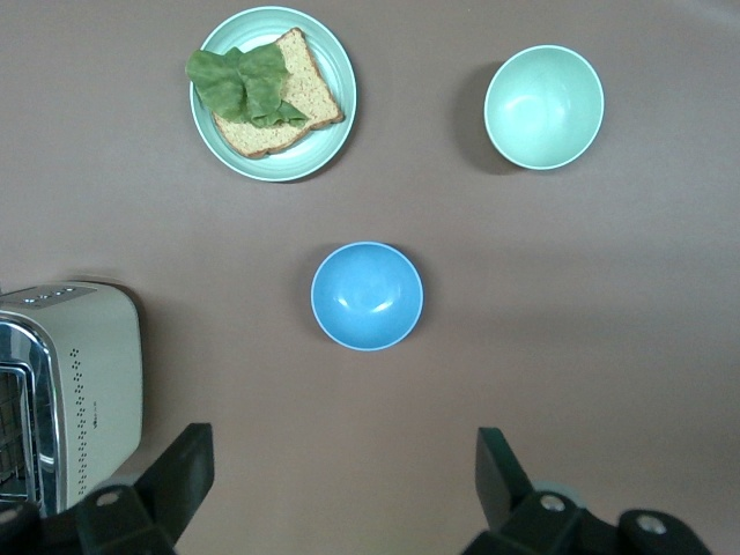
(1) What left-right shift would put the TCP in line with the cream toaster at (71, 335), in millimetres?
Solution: 304 millimetres left.
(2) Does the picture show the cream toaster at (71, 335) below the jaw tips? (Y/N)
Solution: N.
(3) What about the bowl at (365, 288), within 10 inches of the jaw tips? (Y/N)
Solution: N.
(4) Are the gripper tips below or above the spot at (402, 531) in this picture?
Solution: Above.
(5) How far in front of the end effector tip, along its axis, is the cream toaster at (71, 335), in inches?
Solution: 11.6 inches.
